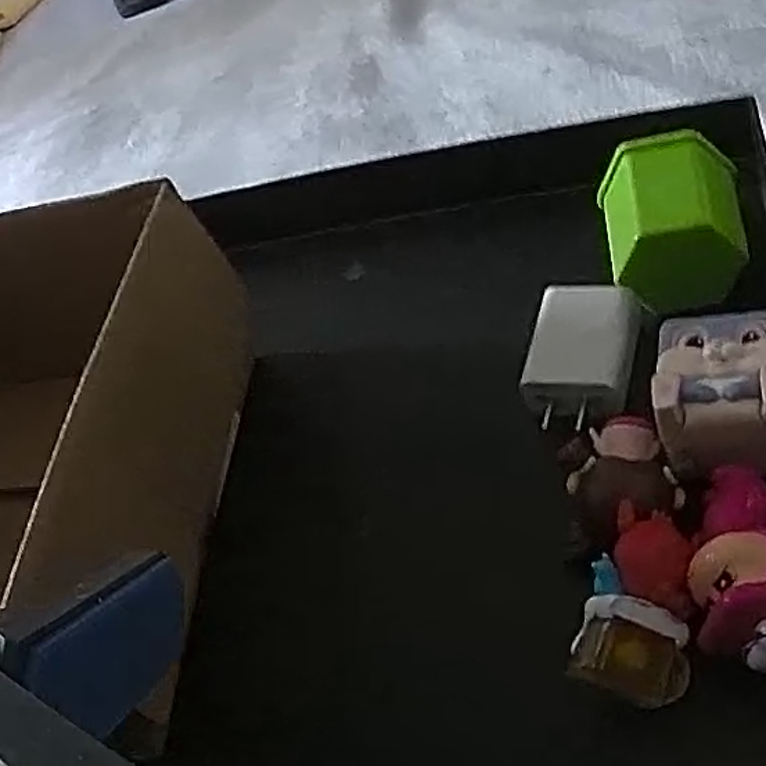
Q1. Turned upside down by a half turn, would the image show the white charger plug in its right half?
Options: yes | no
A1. no

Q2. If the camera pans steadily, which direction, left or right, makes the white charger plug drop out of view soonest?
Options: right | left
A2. left

